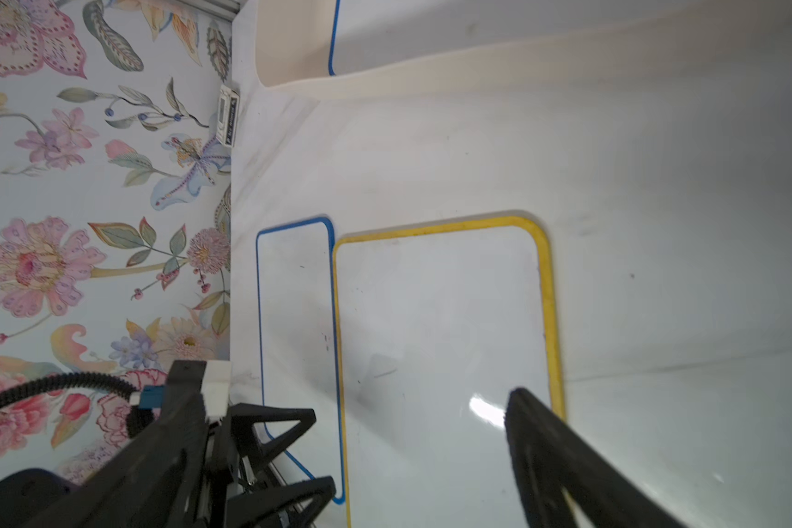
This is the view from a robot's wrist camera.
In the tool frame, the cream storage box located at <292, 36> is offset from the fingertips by 74 millimetres left, 126 millimetres up and 364 millimetres forward.
